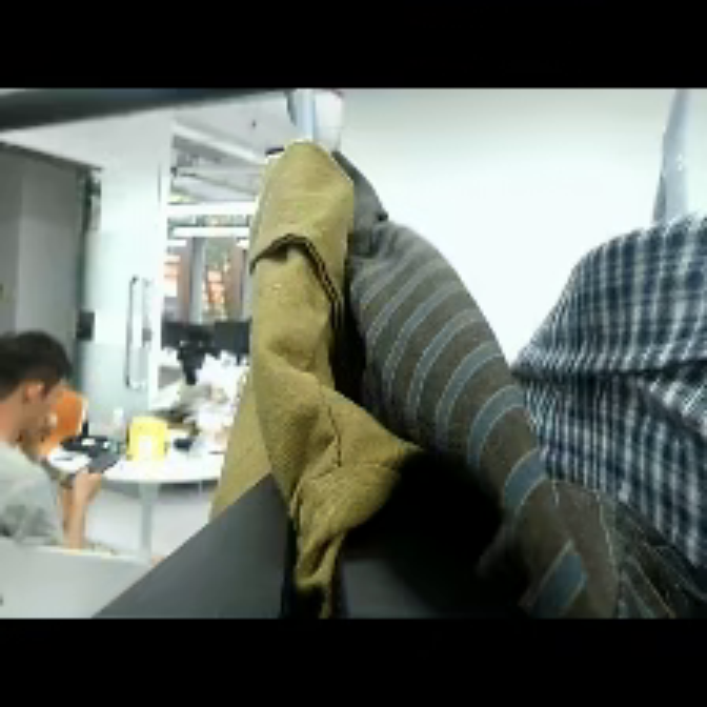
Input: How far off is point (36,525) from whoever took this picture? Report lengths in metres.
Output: 1.70
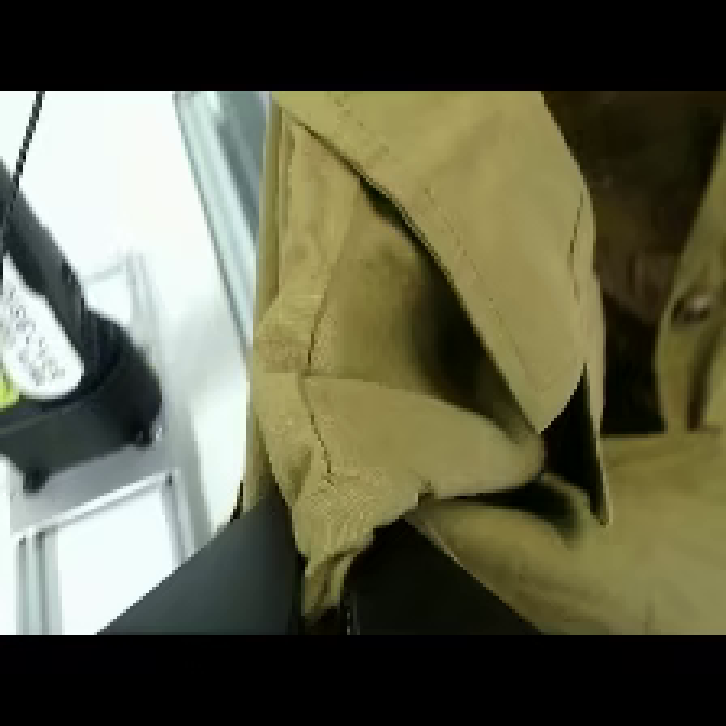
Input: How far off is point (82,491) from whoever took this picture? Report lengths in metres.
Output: 0.67
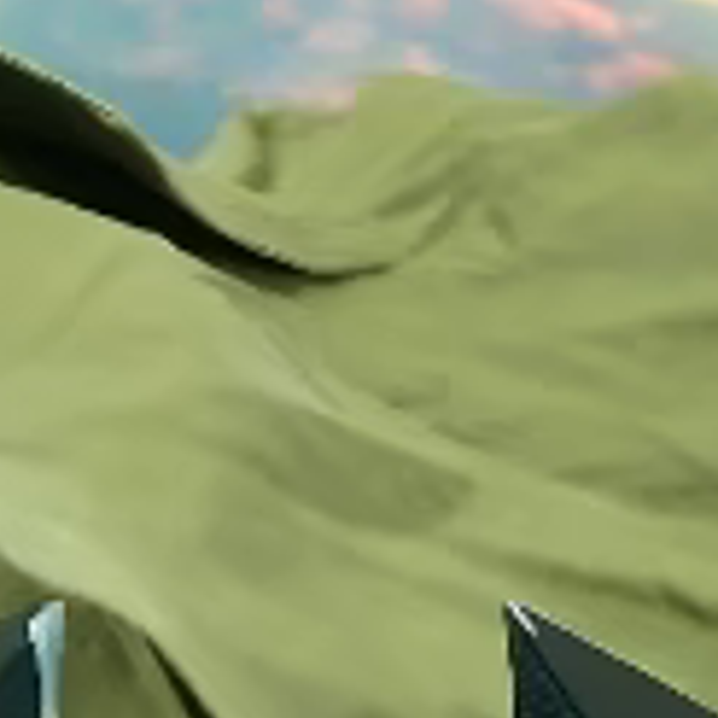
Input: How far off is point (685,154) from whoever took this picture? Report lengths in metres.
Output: 0.51
